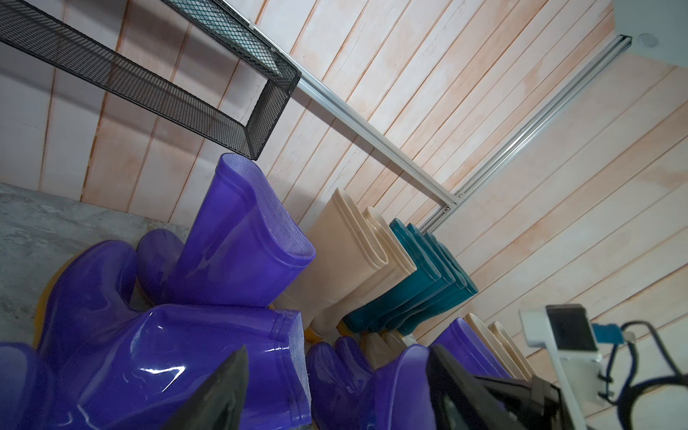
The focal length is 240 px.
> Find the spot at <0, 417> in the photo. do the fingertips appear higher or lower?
The fingertips are higher in the photo.
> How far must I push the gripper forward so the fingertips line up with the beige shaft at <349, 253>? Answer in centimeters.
Close to 25.3 cm.
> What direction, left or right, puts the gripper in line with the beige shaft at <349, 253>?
I'm going with right.
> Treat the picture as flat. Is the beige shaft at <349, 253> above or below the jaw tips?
In the picture, the beige shaft at <349, 253> is above the jaw tips.
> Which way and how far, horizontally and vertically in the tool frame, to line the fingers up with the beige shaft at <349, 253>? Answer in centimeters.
It's 1.9 cm to the right and 12.7 cm down.
